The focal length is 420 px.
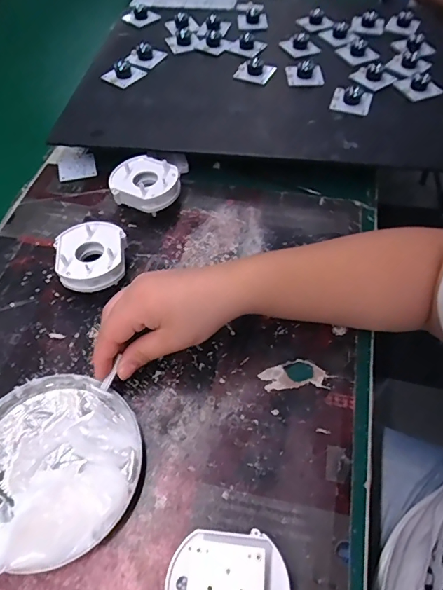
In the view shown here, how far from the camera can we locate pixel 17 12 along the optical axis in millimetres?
745

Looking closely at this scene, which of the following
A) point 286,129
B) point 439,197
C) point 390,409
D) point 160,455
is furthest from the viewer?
point 439,197

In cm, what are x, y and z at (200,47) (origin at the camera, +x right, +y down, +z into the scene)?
(-2.9, -34.3, 57.6)

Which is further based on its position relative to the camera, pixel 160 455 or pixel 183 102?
pixel 183 102

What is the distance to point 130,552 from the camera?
10.77 inches

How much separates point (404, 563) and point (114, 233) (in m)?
0.396

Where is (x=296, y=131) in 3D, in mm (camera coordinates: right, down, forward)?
(85, -185, 469)

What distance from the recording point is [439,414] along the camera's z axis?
2.629ft

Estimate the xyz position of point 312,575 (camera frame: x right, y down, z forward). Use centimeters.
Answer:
(5.8, 17.9, 26.5)

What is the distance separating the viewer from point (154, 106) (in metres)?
0.494

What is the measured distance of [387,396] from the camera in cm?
82.9

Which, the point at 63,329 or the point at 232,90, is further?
the point at 232,90

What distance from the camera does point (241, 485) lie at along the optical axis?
0.296 metres

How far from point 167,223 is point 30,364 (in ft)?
0.635

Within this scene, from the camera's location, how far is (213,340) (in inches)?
14.15

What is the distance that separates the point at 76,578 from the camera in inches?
10.44

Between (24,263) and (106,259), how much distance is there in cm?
10.4

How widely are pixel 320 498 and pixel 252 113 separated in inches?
16.32

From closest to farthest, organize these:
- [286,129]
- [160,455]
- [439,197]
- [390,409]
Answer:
[160,455], [286,129], [390,409], [439,197]

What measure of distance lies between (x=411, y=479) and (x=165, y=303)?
0.370m

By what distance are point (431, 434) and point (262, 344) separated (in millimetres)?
654

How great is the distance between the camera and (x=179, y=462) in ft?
0.999
